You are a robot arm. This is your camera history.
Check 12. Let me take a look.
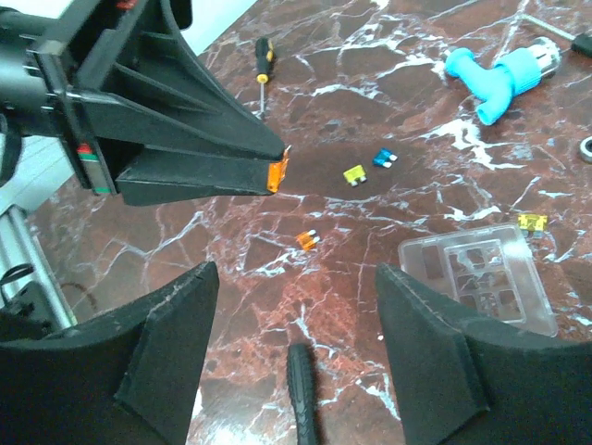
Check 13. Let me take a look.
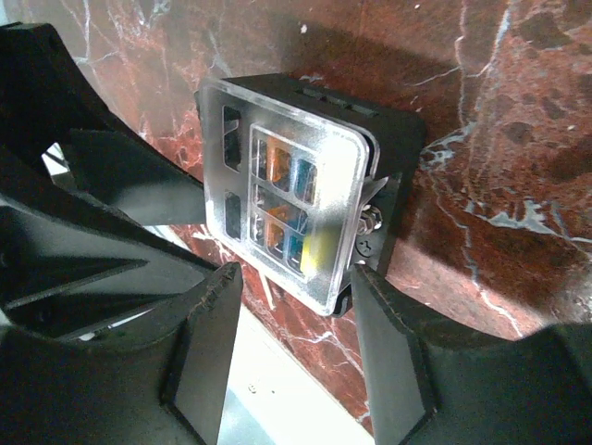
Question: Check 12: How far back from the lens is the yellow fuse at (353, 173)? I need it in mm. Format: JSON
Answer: {"estimate_mm": 365}

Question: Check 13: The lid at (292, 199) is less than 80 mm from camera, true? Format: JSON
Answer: {"estimate": false}

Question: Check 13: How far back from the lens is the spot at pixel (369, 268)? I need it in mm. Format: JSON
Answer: {"estimate_mm": 132}

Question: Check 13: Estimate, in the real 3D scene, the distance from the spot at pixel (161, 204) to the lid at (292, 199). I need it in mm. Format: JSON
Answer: {"estimate_mm": 86}

